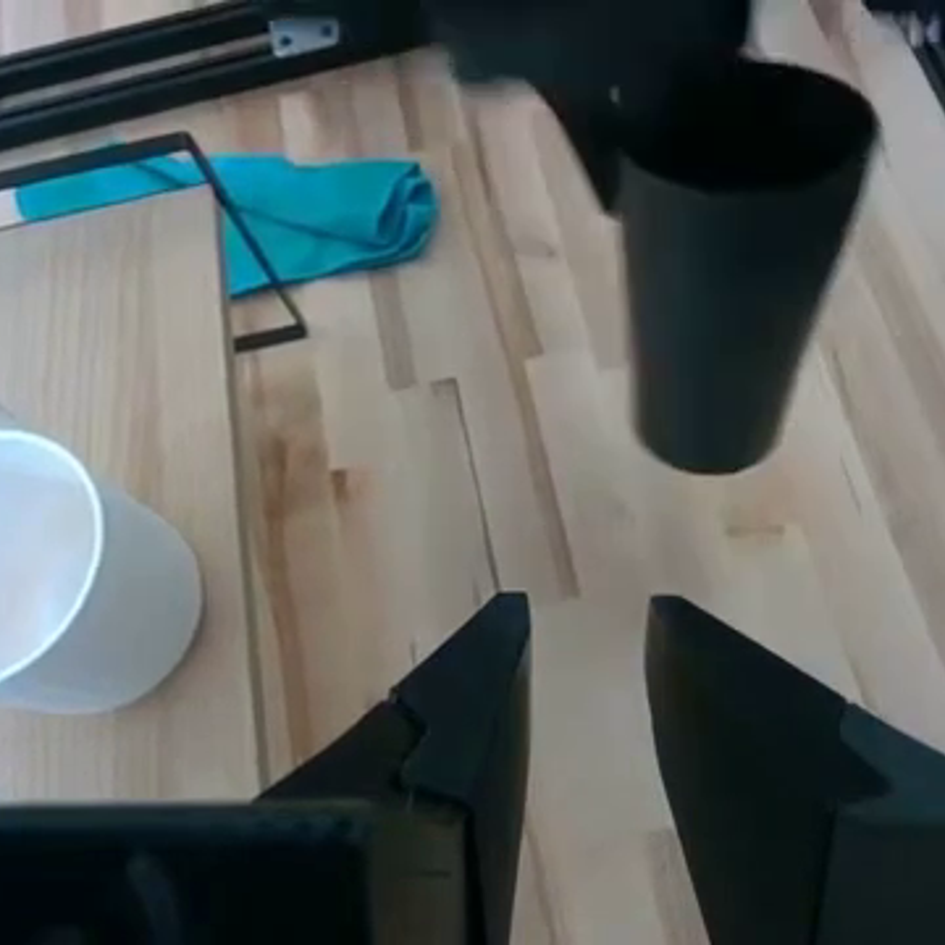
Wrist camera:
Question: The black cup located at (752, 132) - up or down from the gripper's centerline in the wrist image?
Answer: up

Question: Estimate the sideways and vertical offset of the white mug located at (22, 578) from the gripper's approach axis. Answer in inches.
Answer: left: 7.5 in and down: 3.3 in

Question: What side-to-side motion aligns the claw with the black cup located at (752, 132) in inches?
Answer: right: 2.5 in

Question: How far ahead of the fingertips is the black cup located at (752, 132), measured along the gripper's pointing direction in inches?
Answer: 7.5 in

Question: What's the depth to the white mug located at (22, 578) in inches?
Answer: 12.2 in

